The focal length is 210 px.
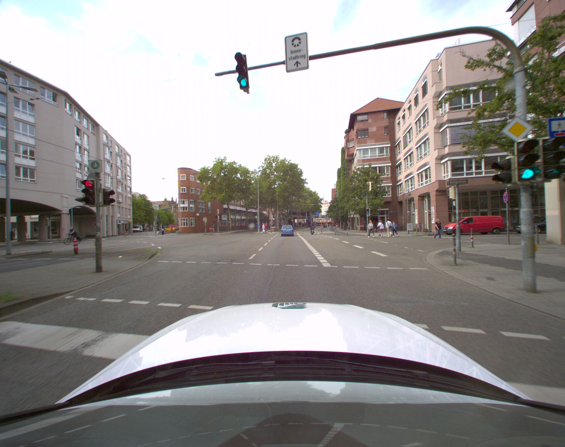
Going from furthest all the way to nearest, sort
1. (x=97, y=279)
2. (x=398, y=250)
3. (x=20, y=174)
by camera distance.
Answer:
(x=20, y=174) > (x=398, y=250) > (x=97, y=279)

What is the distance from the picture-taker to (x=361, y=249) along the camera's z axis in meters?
11.5

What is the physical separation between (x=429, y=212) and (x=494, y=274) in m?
26.1

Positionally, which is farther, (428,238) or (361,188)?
(361,188)

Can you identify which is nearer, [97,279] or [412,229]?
[97,279]

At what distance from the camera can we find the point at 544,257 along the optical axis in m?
7.63

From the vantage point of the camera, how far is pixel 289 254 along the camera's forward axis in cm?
1033

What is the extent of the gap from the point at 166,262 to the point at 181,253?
2725mm

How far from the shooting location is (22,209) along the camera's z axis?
97.2 feet

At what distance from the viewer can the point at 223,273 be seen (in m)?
6.56

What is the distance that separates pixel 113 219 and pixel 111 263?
45.6m

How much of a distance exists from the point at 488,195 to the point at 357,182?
16.1 m

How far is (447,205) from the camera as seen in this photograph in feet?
78.2

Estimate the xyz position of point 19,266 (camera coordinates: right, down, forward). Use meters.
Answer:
(-10.50, 1.71, 8.32)

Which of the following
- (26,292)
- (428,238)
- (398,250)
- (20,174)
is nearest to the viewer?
(26,292)

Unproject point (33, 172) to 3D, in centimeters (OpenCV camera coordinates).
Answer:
(-3276, -636, 2741)

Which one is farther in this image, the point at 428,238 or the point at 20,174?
the point at 20,174

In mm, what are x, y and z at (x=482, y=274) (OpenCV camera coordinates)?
(5400, 1420, 5831)

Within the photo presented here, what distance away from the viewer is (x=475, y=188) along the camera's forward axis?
23383 millimetres

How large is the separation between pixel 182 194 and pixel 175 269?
55849 mm

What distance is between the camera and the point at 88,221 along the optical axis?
43.2 meters

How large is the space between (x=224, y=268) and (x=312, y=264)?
311 centimetres

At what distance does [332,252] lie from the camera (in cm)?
1054
